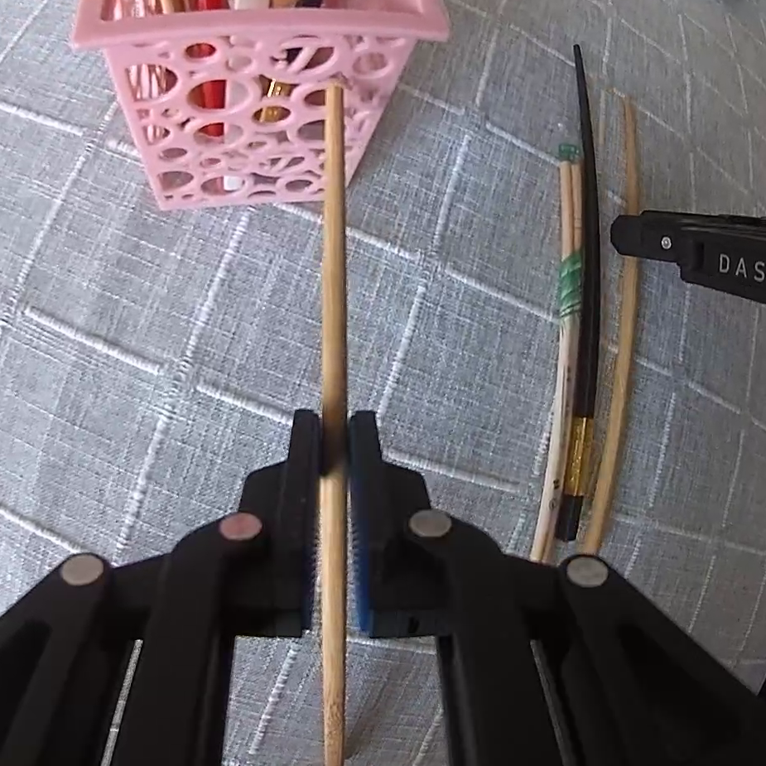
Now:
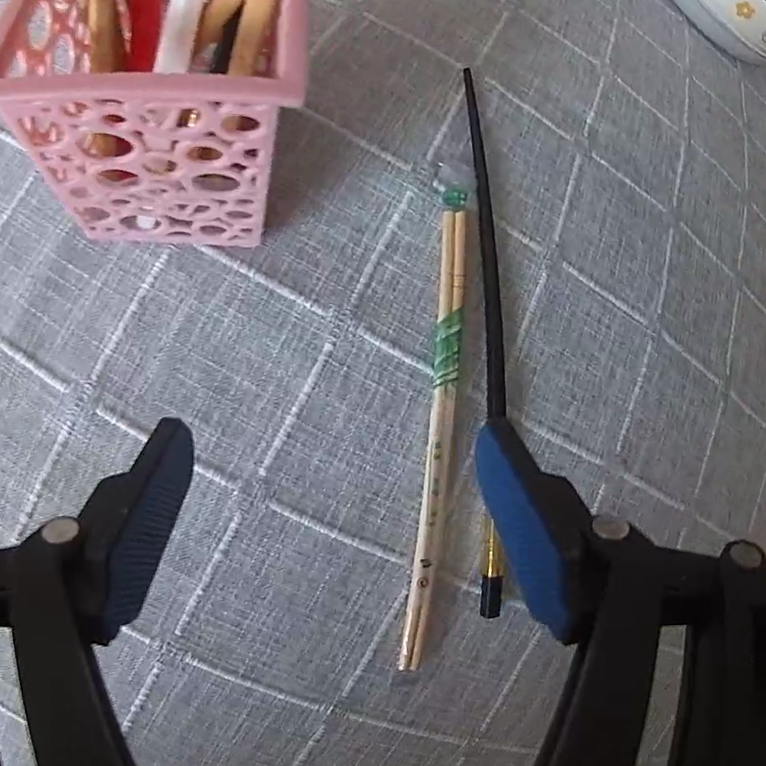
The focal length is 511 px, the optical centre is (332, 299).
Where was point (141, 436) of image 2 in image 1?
[249, 407]
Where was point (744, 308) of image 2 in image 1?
hidden
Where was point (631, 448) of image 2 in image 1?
[690, 357]
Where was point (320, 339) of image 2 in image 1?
[412, 283]
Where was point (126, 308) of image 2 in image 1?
[212, 277]
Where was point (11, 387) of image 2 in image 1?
[95, 380]
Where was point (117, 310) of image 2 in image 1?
[203, 281]
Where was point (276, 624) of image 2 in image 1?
hidden
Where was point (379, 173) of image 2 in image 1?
[436, 120]
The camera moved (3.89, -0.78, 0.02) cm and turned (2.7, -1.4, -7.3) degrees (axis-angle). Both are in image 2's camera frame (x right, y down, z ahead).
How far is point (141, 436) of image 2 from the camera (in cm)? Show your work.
In image 1: (249, 407)
Lens distortion: too large to triangulate
Depth by eye: about 16.8 cm
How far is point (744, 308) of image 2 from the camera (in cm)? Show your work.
In image 1: hidden, so can't triangulate
Depth by eye: about 24.0 cm
